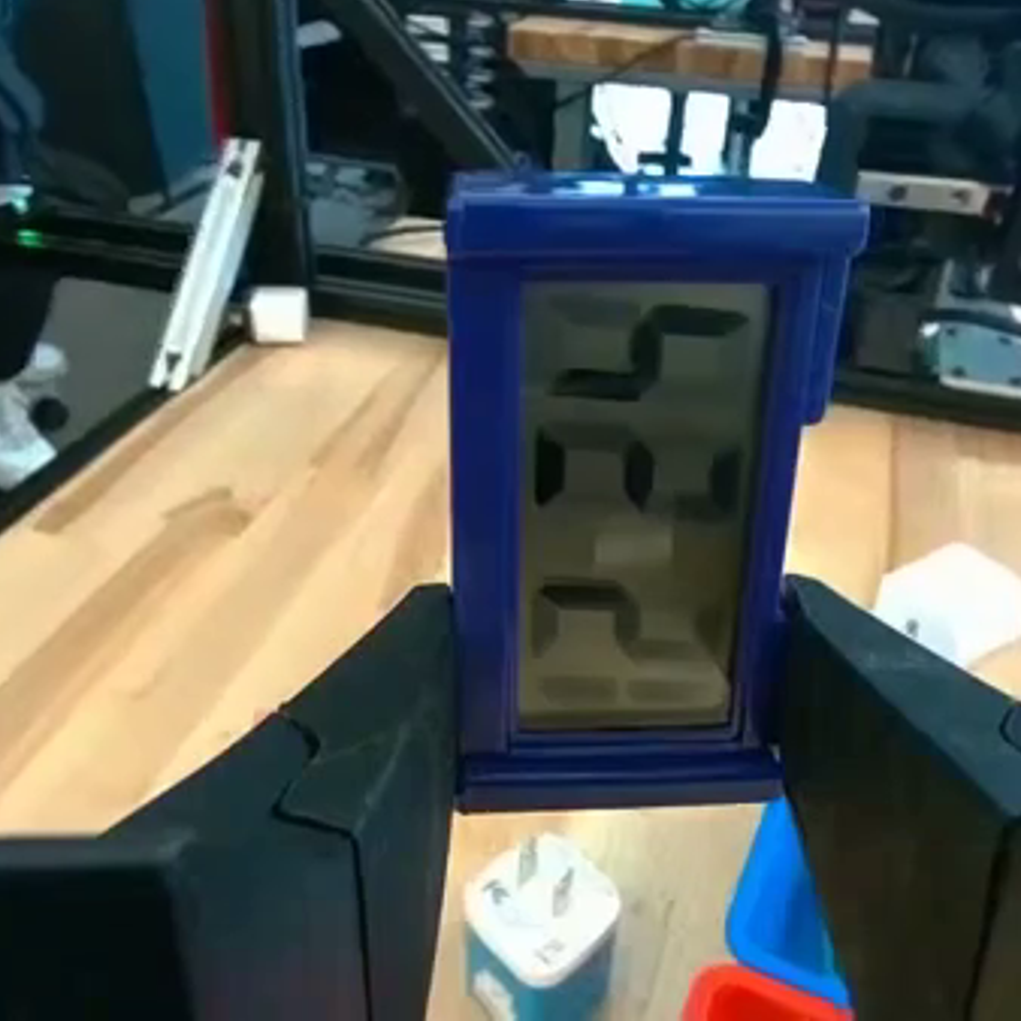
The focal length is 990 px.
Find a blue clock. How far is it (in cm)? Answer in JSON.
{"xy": [647, 291], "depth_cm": 8.5}
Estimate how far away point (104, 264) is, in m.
0.67
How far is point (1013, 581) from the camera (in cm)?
38.2
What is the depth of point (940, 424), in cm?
53.0
